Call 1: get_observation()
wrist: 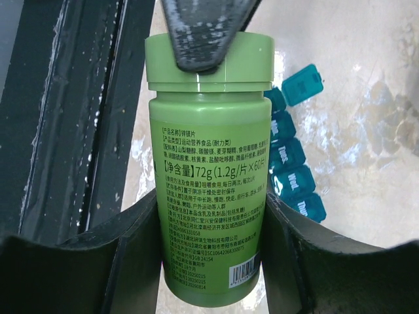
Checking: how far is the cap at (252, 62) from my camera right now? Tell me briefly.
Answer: Its depth is about 3.3 in.
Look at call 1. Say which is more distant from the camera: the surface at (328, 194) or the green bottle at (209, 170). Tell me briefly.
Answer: The surface at (328, 194) lies farther out.
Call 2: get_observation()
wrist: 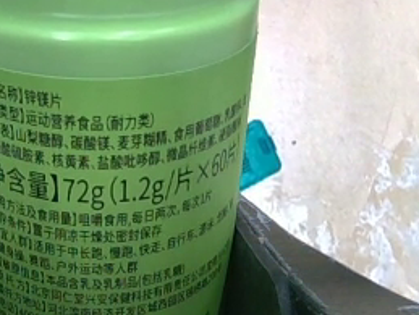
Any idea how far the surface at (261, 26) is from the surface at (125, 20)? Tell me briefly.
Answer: Around 12.6 in, point to point.
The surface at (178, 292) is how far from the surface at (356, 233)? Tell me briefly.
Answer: Around 10.5 in.
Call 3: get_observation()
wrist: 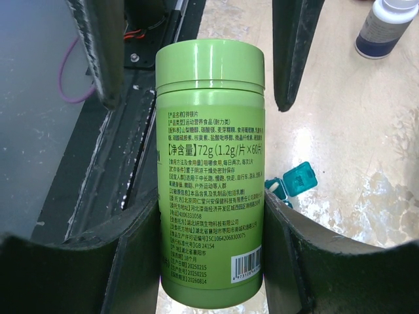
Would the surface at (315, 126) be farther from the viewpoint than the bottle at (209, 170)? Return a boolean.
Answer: True
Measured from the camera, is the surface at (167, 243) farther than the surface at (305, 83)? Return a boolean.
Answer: False
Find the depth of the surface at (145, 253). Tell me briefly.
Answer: Roughly 3.7 in.
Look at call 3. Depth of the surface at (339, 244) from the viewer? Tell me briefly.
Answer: The surface at (339, 244) sits about 2.7 in away.
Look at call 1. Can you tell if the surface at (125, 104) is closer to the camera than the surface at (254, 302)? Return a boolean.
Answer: False
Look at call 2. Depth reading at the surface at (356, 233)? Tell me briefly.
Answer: Looks like 14.0 in.
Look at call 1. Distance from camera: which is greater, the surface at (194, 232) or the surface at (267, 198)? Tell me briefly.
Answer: It would be the surface at (267, 198).
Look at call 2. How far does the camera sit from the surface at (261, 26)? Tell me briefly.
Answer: The depth is 15.3 in.
